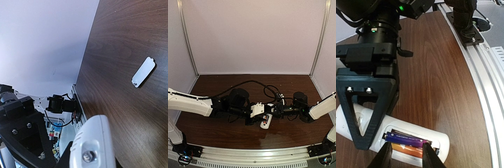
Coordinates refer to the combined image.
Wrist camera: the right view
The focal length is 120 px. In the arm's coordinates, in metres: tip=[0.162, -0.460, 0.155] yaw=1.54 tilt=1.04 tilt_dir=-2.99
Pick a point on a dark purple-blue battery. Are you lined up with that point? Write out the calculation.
Dark purple-blue battery: at (407, 140)
Spot straight below the gripper: (414, 149)
Gap right in the picture ≈ -0.005 m
Gap up in the picture ≈ 0.010 m
Picture right, in the arm's axes = (cos(yaw), sin(yaw)) = (cos(1.54), sin(1.54)) = (0.031, 1.000)
Picture up, in the arm's axes = (-sin(yaw), cos(yaw)) = (-1.000, 0.031)
Move = gap right × picture right + gap up × picture up = -0.005 × (0.031, 1.000) + 0.010 × (-1.000, 0.031) = (-0.010, -0.005) m
Target = tip + move = (0.162, -0.460) + (-0.010, -0.005) = (0.152, -0.465) m
Distance to move = √((-0.010)² + (-0.005)²) = 0.011 m
Lined up (within 0.02 m)? 0.011 < 0.02, so yes
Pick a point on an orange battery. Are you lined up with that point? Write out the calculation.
Orange battery: at (412, 150)
Spot straight below the gripper: (414, 149)
Gap right in the picture ≈ -0.003 m
Gap up in the picture ≈ -0.001 m
Picture right, in the arm's axes = (cos(yaw), sin(yaw)) = (cos(1.54), sin(1.54)) = (0.031, 1.000)
Picture up, in the arm's axes = (-sin(yaw), cos(yaw)) = (-1.000, 0.031)
Move = gap right × picture right + gap up × picture up = -0.003 × (0.031, 1.000) + (-0.001) × (-1.000, 0.031) = (0.001, -0.003) m
Target = tip + move = (0.162, -0.460) + (0.001, -0.003) = (0.163, -0.463) m
Distance to move = √(0.001² + (-0.003)²) = 0.003 m
Lined up (within 0.02 m)? 0.003 < 0.02, so yes
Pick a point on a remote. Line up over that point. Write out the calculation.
Remote: at (440, 139)
Spot straight below the gripper: (414, 149)
Gap right in the picture ≈ 0.027 m
Gap up in the picture ≈ 0.010 m
Picture right, in the arm's axes = (cos(yaw), sin(yaw)) = (cos(1.54), sin(1.54)) = (0.031, 1.000)
Picture up, in the arm's axes = (-sin(yaw), cos(yaw)) = (-1.000, 0.031)
Move = gap right × picture right + gap up × picture up = 0.027 × (0.031, 1.000) + 0.010 × (-1.000, 0.031) = (-0.009, 0.027) m
Target = tip + move = (0.162, -0.460) + (-0.009, 0.027) = (0.153, -0.433) m
Distance to move = √((-0.009)² + 0.027²) = 0.028 m
Lined up before the move (within 0.02 m)? 0.028 ≥ 0.02, so no
